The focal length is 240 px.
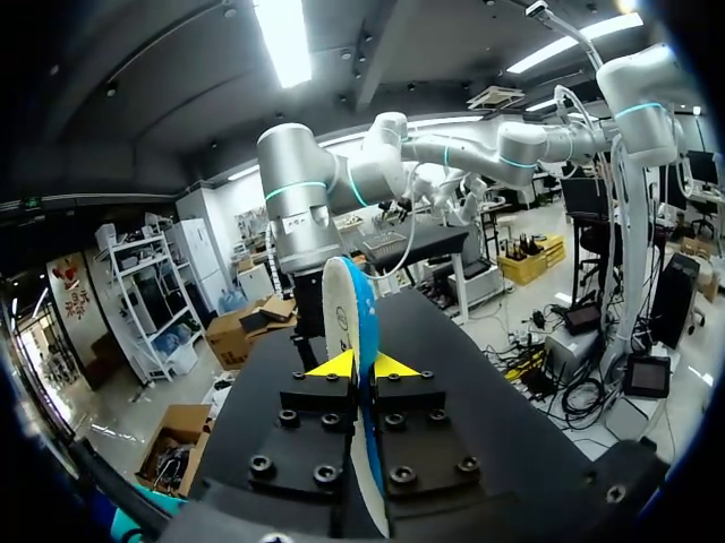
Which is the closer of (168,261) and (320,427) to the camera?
(320,427)

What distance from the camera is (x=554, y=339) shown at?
84.6 cm

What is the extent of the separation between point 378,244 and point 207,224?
408.8cm

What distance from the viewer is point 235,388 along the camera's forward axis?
57.5cm

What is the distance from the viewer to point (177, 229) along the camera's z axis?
314.2 cm

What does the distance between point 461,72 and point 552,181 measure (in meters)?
3.76

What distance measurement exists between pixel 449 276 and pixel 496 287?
46.5 cm

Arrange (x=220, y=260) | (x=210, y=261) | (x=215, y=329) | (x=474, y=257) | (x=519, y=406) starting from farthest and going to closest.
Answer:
1. (x=220, y=260)
2. (x=210, y=261)
3. (x=474, y=257)
4. (x=215, y=329)
5. (x=519, y=406)

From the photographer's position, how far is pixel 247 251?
4.58 metres

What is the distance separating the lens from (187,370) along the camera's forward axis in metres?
2.15

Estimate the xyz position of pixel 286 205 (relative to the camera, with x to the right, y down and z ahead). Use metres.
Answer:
(-0.109, -0.083, 0.314)

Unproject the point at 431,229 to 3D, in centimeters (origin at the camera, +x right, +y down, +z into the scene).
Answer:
(55.0, -30.2, 192.7)

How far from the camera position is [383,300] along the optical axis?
0.91 meters

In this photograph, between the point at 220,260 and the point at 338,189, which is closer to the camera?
the point at 338,189

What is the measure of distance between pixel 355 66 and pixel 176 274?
4.21m

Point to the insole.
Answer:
(350, 322)

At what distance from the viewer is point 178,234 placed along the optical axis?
3161mm

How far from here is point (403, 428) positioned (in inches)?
2.71
